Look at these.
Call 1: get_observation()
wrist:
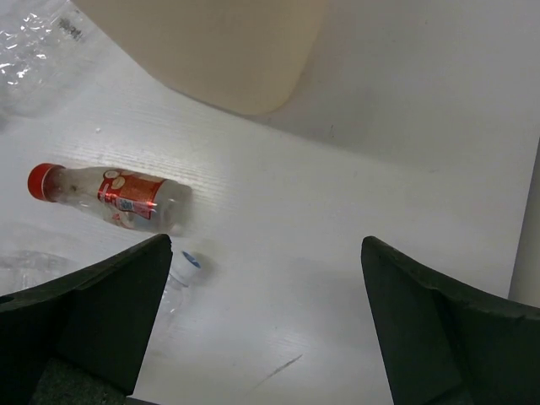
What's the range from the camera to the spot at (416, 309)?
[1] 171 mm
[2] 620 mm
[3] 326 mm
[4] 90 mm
4
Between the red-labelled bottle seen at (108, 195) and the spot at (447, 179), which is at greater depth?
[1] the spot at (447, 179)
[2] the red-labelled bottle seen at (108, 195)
1
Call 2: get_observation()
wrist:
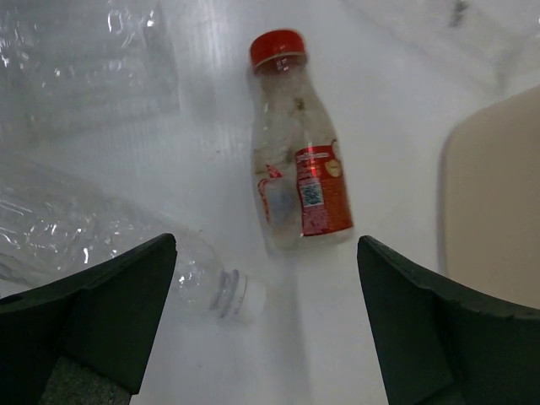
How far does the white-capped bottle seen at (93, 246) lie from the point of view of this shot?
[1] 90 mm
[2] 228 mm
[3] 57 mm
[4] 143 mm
2
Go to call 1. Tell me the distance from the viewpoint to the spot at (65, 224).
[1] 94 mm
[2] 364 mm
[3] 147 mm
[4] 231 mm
2
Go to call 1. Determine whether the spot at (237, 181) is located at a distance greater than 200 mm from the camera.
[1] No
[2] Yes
2
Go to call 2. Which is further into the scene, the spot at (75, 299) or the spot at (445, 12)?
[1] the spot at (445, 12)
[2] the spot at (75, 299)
1
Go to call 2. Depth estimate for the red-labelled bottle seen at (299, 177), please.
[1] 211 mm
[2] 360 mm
1
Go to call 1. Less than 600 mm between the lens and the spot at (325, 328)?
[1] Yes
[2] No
1
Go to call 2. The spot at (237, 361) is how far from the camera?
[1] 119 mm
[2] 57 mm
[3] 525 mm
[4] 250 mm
4
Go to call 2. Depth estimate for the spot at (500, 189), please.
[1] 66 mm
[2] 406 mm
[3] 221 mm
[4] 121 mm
3
